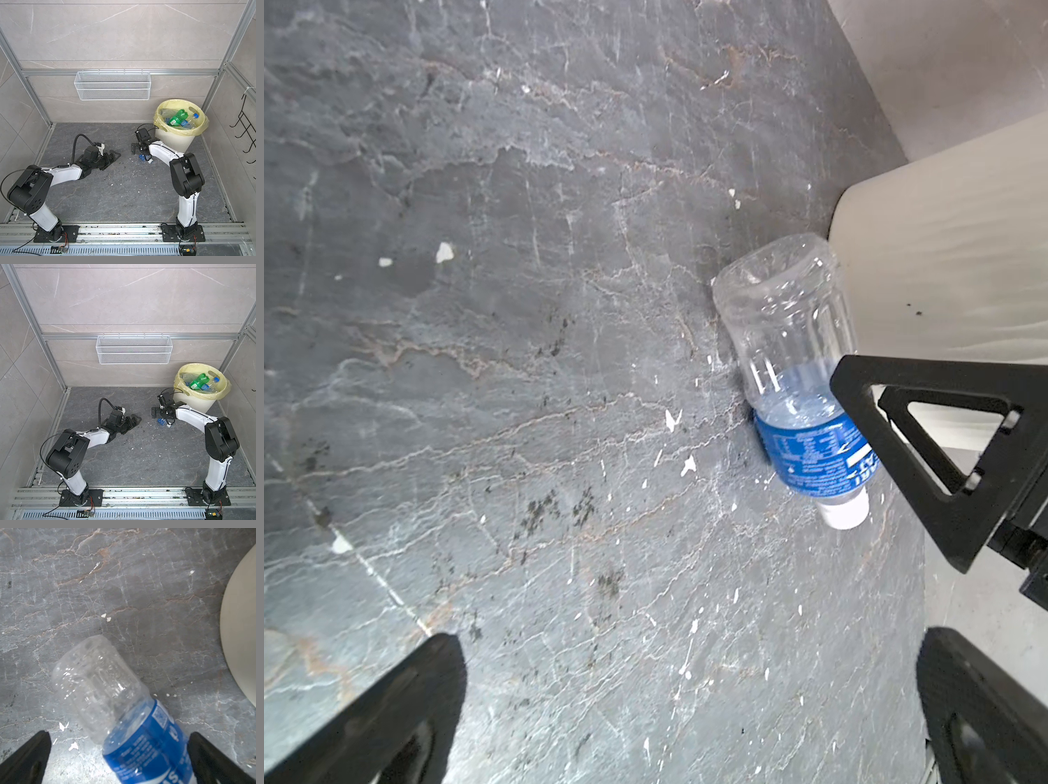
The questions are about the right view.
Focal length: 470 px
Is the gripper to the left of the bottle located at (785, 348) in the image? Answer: Yep
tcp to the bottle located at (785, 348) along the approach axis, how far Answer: 15.7 cm
